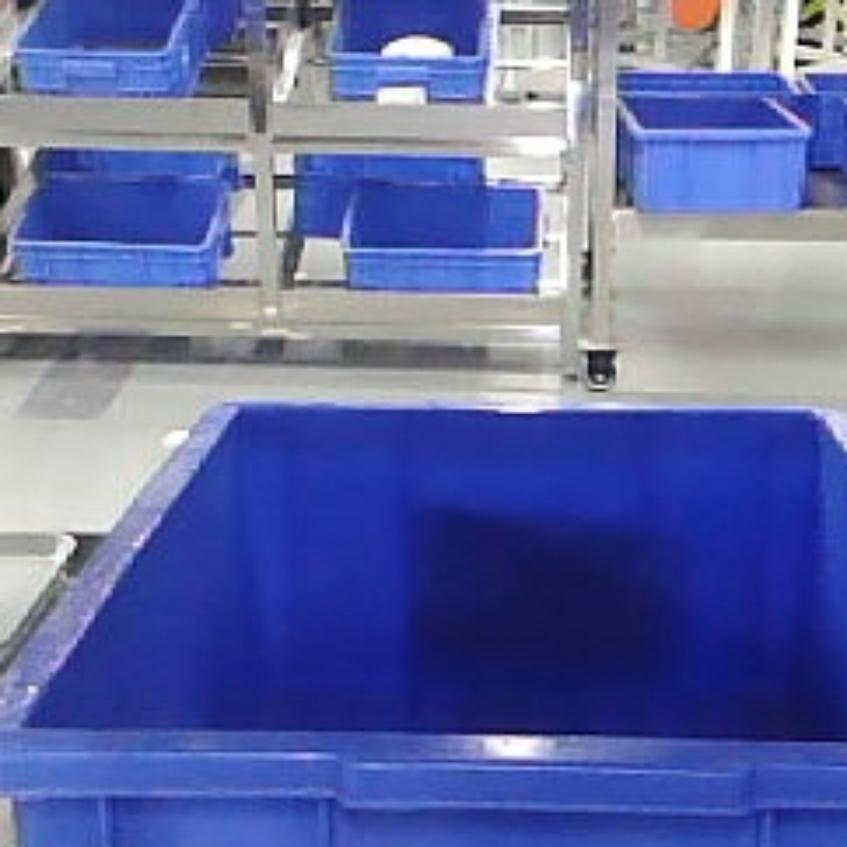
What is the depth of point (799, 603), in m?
0.971
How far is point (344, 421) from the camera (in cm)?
95.9
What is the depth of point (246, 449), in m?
0.950
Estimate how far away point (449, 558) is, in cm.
97.4
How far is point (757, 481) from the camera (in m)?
0.957
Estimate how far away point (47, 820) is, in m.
0.535
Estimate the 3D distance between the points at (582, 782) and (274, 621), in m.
0.505
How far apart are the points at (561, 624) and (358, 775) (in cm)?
48.2
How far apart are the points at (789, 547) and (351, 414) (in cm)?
25.5
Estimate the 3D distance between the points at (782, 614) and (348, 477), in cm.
25.7
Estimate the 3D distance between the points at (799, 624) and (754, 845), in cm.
45.6
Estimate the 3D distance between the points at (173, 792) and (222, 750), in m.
0.020
